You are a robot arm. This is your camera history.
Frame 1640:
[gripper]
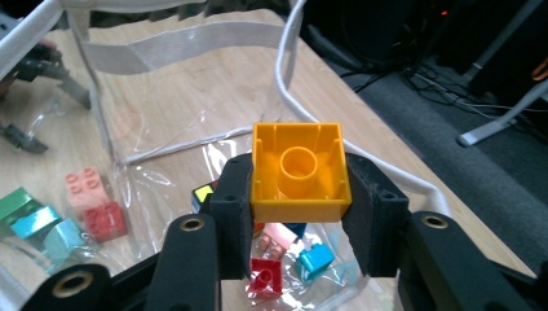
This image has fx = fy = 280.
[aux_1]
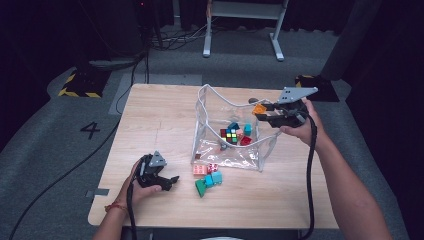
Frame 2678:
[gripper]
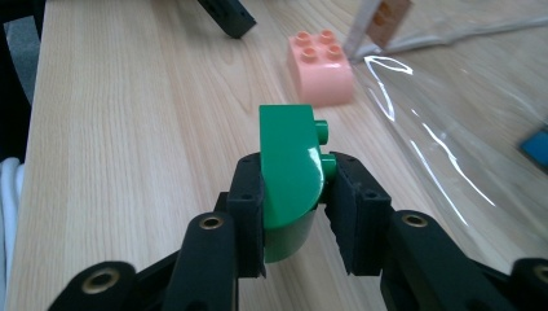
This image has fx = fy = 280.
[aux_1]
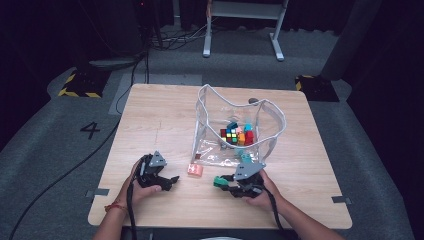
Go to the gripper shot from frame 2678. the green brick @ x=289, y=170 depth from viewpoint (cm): 8.2
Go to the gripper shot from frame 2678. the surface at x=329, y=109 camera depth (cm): 17.5
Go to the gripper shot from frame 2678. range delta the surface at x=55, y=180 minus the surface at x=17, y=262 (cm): 2.2
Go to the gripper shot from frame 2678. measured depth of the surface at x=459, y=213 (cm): 13.9
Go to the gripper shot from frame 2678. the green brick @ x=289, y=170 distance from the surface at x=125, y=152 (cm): 11.4
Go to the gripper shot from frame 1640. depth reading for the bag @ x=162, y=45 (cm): 22.0
